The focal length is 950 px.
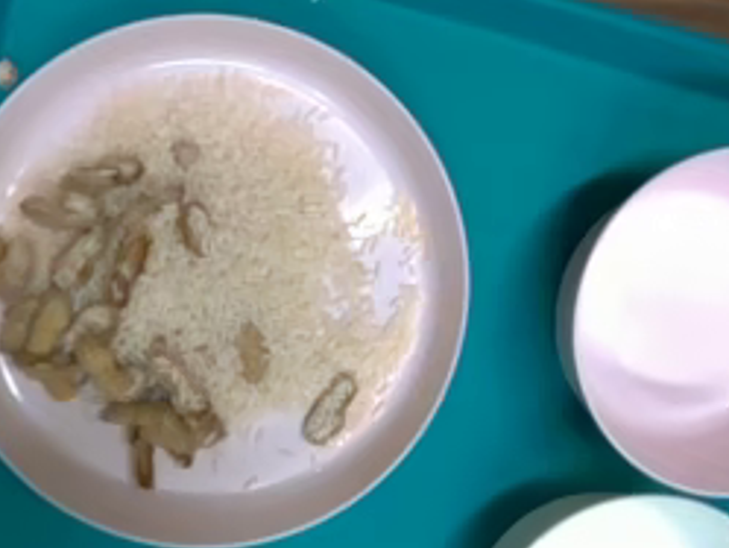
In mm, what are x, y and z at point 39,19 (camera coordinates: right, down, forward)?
(-116, -90, 336)

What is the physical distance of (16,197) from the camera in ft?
1.084

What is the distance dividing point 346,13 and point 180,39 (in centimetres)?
6.3

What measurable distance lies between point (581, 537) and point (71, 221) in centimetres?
22.8

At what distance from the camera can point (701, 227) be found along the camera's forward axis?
371 mm

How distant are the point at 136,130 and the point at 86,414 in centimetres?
10.4

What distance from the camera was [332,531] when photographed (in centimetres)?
36.3

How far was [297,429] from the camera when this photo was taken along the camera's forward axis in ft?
1.159

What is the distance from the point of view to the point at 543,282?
37.5 centimetres

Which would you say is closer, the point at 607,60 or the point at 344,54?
the point at 344,54

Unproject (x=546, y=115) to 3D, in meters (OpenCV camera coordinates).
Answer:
(0.066, -0.058, 0.373)

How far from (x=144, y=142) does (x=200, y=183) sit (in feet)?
0.082

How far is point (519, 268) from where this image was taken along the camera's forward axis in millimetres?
373

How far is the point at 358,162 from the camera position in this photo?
35.4 cm

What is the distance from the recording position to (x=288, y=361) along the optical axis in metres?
0.348

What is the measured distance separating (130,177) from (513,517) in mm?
197

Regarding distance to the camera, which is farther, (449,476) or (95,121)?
(449,476)

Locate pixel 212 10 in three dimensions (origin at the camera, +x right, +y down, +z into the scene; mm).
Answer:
(-56, -94, 348)

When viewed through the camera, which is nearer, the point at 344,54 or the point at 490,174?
the point at 344,54

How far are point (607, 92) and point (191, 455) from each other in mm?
207

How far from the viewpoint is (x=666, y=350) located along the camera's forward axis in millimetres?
379
